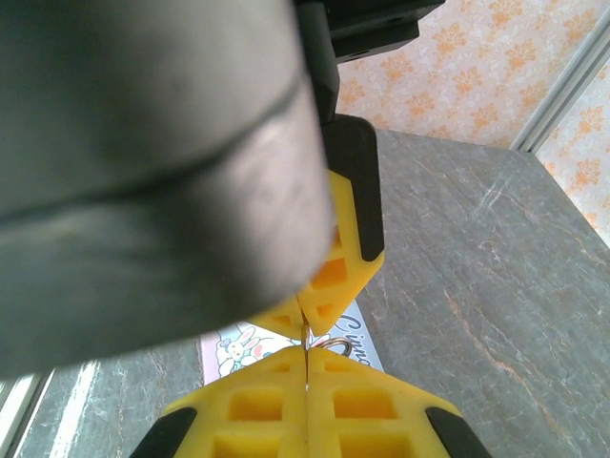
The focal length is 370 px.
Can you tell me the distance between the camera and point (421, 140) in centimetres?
69.0

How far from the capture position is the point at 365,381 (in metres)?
0.073

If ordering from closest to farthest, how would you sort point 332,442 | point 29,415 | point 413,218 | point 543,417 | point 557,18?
point 332,442, point 29,415, point 543,417, point 413,218, point 557,18

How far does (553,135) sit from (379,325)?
61.0 centimetres

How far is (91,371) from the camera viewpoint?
30.6 centimetres

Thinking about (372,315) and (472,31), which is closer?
(372,315)

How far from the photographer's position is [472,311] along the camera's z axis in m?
0.431

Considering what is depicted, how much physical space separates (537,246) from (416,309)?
0.834 feet

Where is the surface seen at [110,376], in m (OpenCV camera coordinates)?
(-0.165, 0.125, 0.307)

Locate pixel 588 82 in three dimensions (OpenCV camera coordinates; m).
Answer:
(0.510, -0.261, 0.673)

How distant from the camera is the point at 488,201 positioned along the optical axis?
0.595 m

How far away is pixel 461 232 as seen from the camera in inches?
20.81

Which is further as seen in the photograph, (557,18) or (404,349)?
(557,18)

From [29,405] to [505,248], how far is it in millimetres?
557

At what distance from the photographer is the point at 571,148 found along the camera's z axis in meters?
0.694

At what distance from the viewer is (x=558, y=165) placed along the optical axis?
717mm

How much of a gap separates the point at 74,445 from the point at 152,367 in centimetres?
7.1
